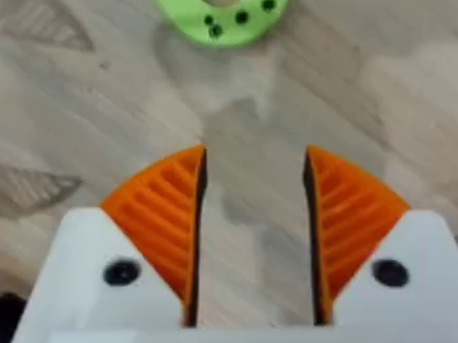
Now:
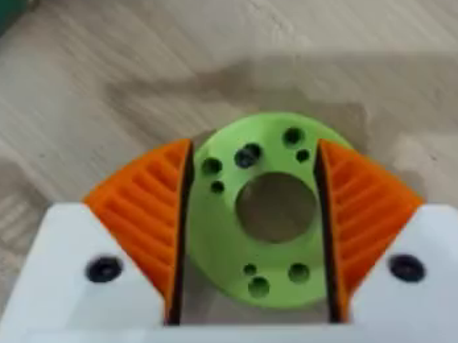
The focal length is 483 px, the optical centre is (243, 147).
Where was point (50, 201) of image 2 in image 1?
out of view
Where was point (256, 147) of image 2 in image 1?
out of view
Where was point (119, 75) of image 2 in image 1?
out of view
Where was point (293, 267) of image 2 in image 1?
[239, 17]
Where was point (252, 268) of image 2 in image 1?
[211, 21]
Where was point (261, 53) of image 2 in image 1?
out of view
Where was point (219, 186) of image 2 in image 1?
out of view
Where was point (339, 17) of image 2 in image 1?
out of view
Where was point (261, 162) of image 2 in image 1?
out of view
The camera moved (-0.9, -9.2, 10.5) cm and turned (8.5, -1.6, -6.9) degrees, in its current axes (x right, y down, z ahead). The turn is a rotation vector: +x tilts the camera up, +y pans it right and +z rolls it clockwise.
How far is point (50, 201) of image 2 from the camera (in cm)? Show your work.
Same point in image 1: out of view, so can't triangulate
Depth ≈ 23.9 cm
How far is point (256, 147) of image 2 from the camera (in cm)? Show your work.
Same point in image 1: out of view, so can't triangulate
Depth ≈ 21.9 cm
